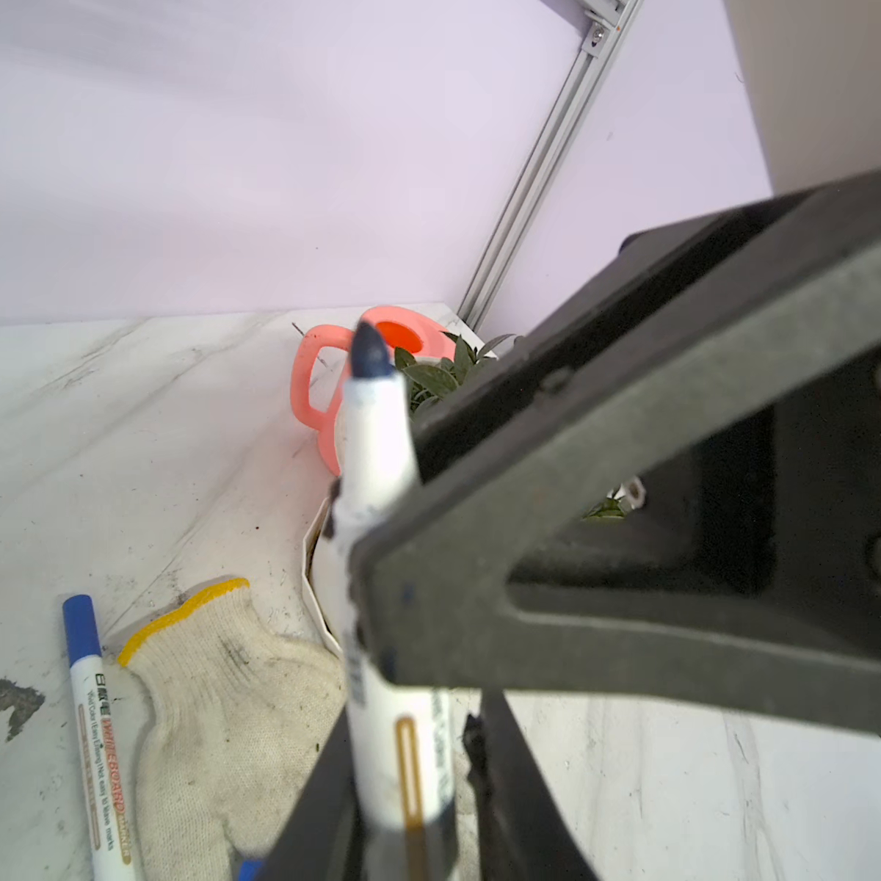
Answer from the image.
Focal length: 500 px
To get to the outermost pen seen at (109,836) in this view, which way must the slim white marker pen seen at (398,720) slide, left or right?
left
The outermost pen seen at (109,836) doesn't move, so does the slim white marker pen seen at (398,720) have to travel farther from the camera or closer to the camera to get to it?
farther
